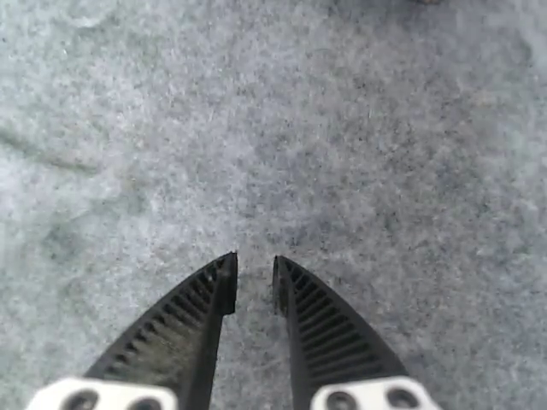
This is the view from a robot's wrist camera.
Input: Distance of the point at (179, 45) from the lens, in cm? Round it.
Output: Around 15 centimetres.
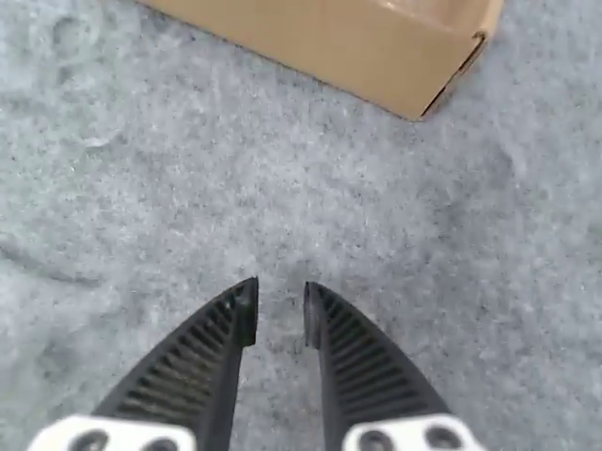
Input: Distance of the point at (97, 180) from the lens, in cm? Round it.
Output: Around 16 centimetres.
